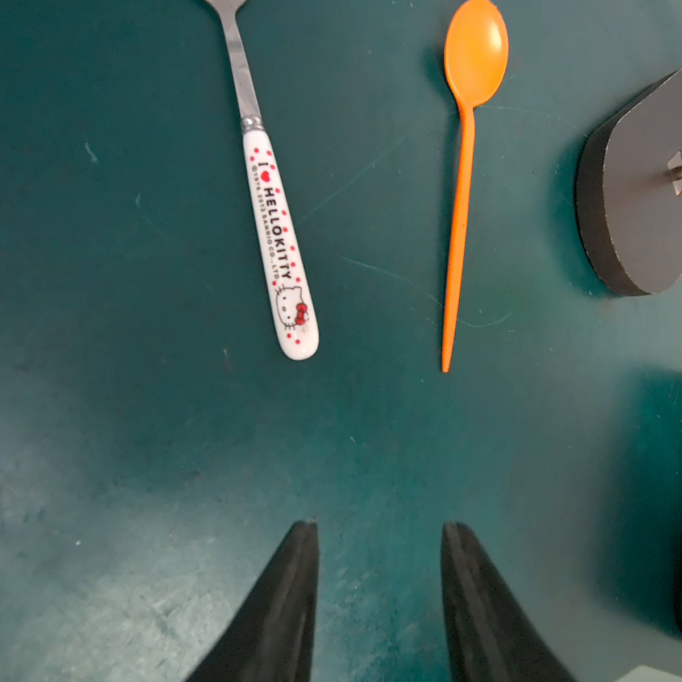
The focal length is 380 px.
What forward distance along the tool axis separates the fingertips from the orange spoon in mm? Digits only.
168
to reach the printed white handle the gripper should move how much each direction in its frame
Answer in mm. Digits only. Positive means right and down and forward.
[-37, -45, +75]
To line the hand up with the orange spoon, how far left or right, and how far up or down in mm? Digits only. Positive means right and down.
[+47, -122]
